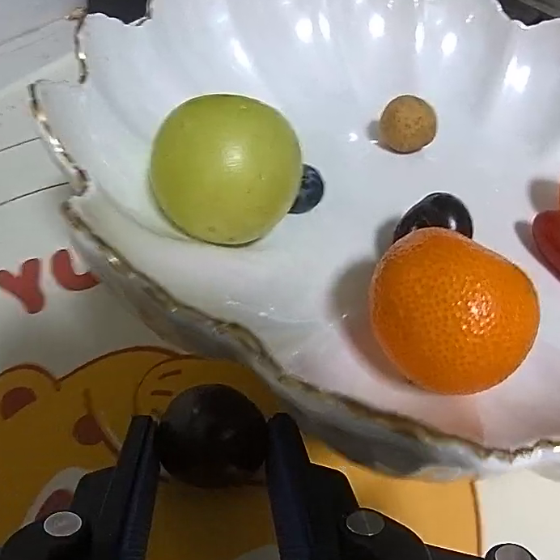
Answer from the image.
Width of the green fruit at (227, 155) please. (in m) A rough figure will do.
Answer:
0.05 m
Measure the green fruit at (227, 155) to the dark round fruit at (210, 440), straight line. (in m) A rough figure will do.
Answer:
0.08 m
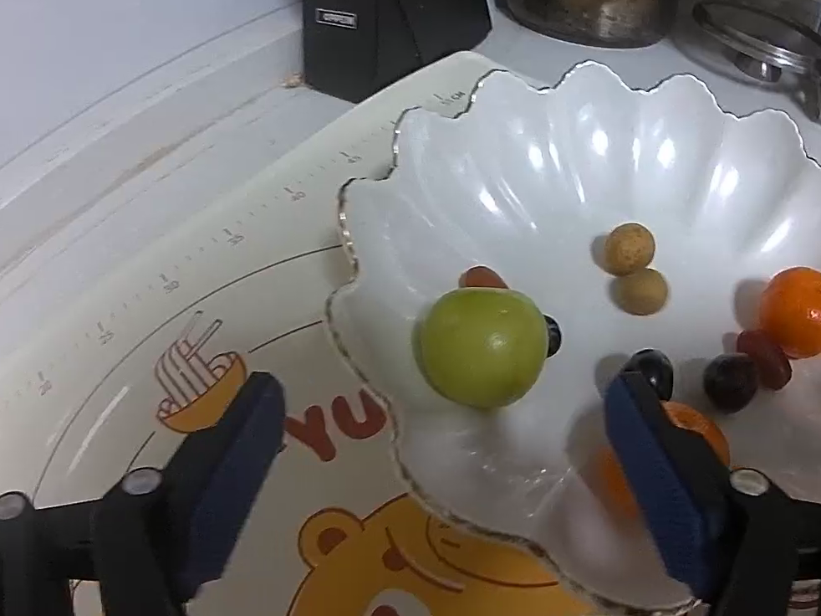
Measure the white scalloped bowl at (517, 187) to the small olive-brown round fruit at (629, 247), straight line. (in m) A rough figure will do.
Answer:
0.07 m
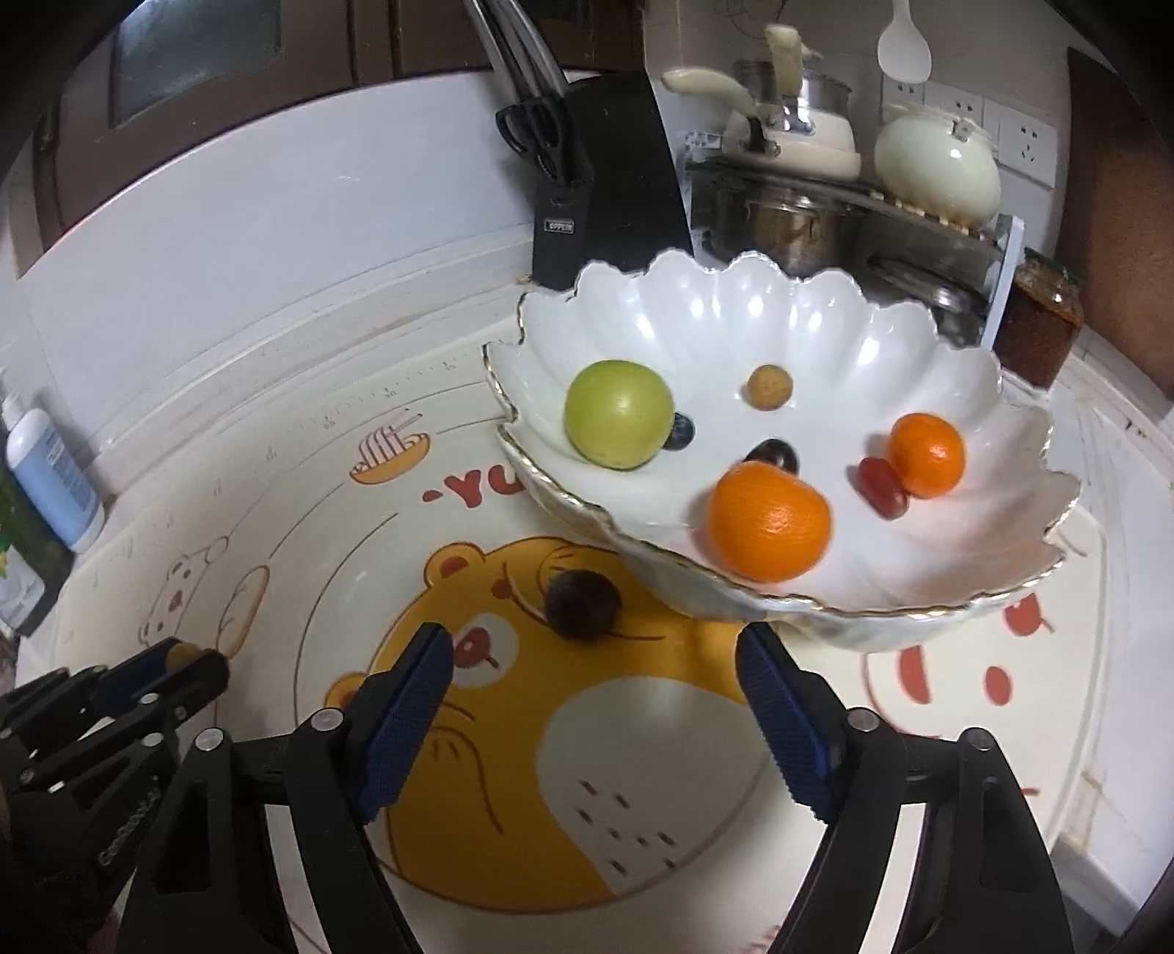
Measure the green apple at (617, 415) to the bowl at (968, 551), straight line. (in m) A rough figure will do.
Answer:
0.17 m
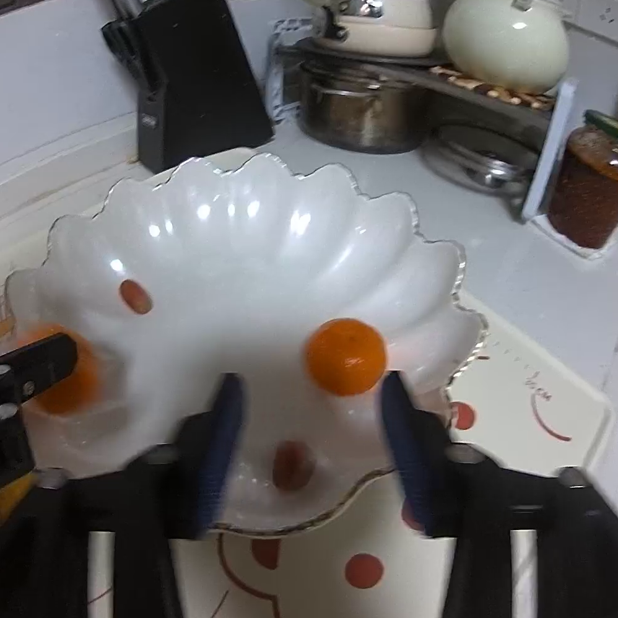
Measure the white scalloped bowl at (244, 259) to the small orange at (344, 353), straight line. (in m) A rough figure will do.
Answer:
0.14 m
